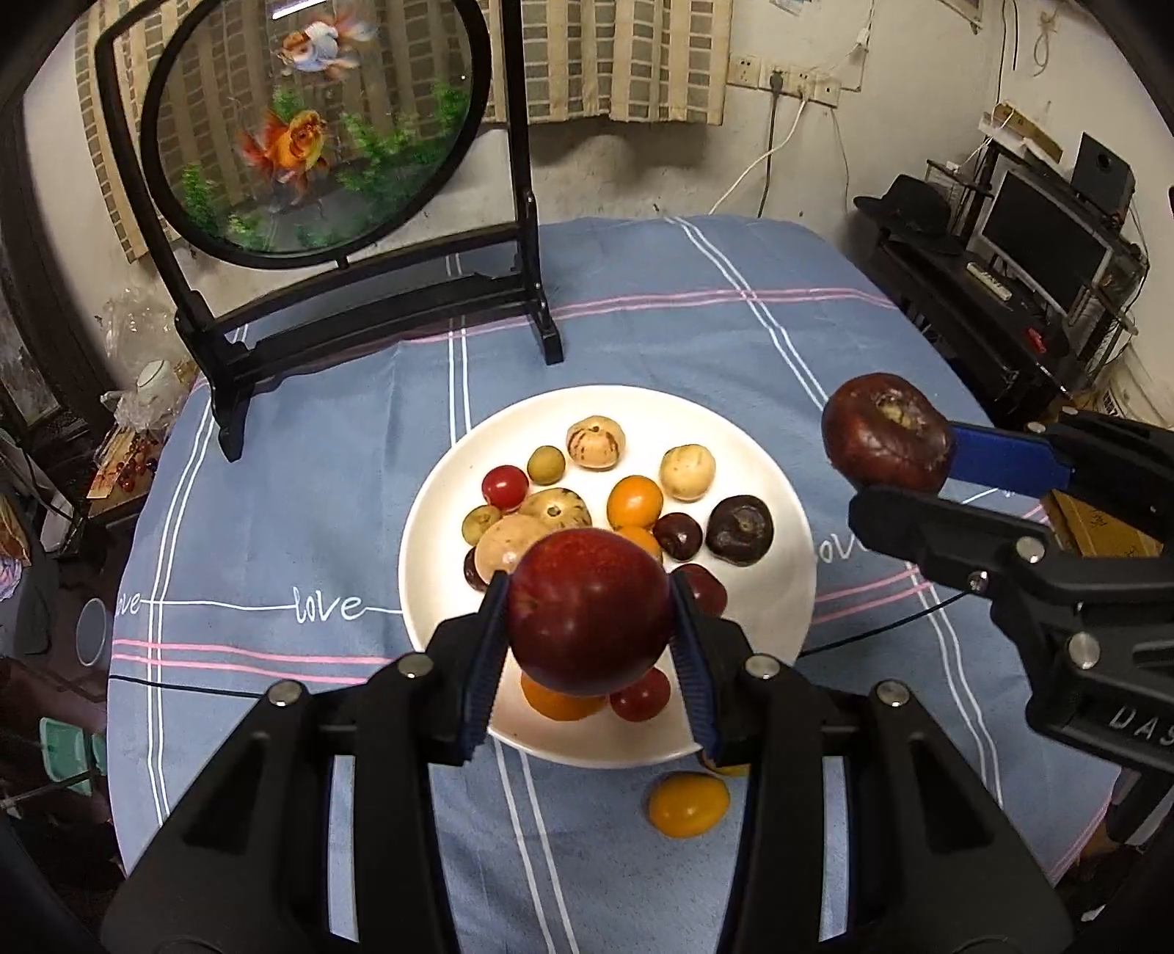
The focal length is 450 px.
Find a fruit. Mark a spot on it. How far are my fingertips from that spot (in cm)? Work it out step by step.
Where the fingertips would meet: pixel (585, 583), depth ≈ 13.1 cm
Fruit: pixel (588, 607), depth ≈ 9.2 cm
Forward = object depth − fingertip depth = 9.2 − 13.1 = -3.9 cm
Right of the fingertips ≈ 0.1 cm
Down from the fingertips ≈ -0.5 cm
Distance = √(forward² + right² + down²) = √((-3.9)² + 0.1² + (-0.5)²) = 3.9 cm
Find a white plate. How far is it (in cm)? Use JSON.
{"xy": [772, 594], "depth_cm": 25.6}
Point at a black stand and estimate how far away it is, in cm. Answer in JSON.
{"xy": [234, 369], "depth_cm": 35.3}
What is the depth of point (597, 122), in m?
0.787
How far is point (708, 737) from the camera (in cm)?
6.7
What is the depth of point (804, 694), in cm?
6.5
